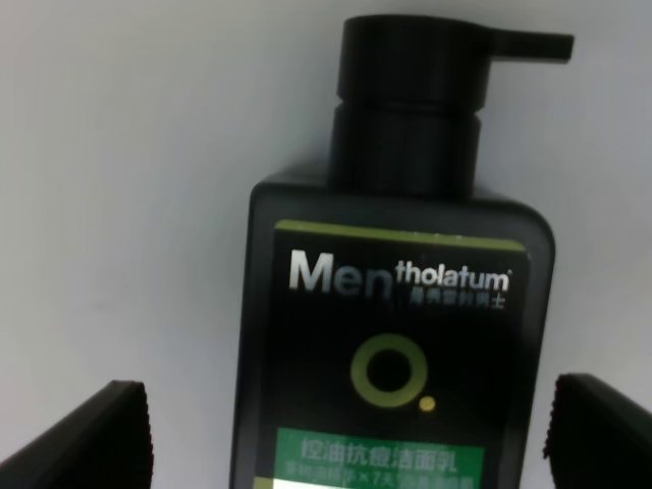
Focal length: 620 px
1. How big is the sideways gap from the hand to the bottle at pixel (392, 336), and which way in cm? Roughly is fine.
Something like 1 cm right.
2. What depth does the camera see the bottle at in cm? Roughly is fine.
Close to 13 cm.
